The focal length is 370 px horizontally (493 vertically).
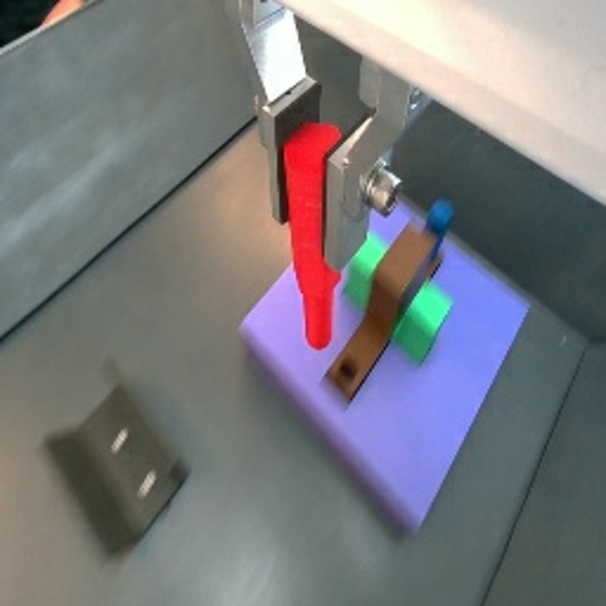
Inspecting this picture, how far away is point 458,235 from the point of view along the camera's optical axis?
51.6 centimetres

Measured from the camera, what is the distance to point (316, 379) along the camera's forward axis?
0.38 metres

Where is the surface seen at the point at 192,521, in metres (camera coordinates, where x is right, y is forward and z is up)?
(-0.105, 0.372, -0.167)

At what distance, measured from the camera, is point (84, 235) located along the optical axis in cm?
49.5

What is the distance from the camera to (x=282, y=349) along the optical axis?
391 millimetres

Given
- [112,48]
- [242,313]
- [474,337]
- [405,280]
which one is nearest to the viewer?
[405,280]

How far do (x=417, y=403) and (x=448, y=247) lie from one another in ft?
0.53

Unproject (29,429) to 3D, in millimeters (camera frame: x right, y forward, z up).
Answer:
(-298, 409, -107)

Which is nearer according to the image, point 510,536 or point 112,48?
point 510,536

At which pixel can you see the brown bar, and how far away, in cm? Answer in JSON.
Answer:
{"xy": [394, 320], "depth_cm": 35.9}

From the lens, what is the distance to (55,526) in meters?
0.37

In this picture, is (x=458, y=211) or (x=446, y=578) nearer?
(x=446, y=578)

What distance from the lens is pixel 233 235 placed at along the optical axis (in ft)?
1.72

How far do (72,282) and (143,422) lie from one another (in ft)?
0.72

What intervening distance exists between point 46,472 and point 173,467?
0.461ft

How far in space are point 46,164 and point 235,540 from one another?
42.1 cm

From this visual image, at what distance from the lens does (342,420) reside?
1.180 feet

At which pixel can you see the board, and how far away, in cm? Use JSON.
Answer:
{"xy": [462, 391], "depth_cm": 37.1}

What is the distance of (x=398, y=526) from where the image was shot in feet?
1.21
